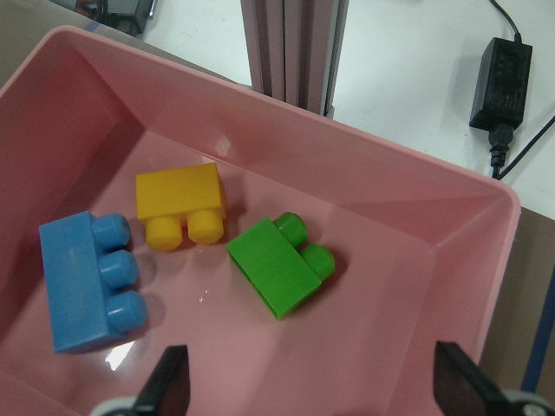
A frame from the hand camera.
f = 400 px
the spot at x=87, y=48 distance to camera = 11.3 in.
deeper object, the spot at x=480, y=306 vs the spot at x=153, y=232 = The spot at x=153, y=232.
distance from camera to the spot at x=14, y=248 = 12.4 in.
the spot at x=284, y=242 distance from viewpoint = 11.5 in.
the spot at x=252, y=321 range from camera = 11.9 in.
